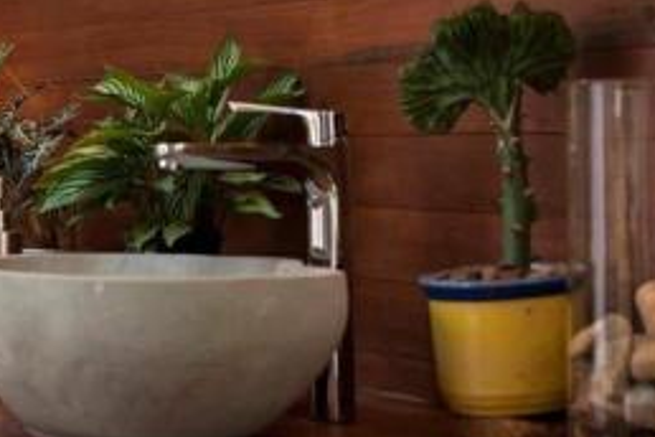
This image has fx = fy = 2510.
- How far does the camera sit from the yellow ceramic planter seen at <501, 344>?
- about 2.48 m
- Edge to edge, how wide is the yellow ceramic planter seen at <501, 344>?
- about 0.17 m
